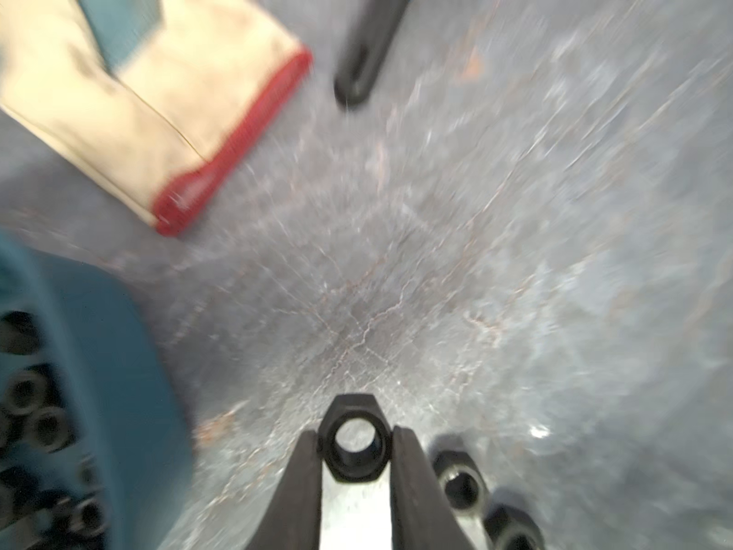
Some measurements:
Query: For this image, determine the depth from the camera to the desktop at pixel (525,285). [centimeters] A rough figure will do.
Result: 18
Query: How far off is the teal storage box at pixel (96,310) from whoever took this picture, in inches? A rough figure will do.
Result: 5
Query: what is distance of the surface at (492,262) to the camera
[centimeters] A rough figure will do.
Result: 18
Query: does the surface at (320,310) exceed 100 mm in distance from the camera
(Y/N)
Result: Y
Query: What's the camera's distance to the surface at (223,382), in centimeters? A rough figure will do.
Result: 17
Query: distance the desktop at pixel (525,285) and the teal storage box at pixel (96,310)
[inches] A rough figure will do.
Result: 8
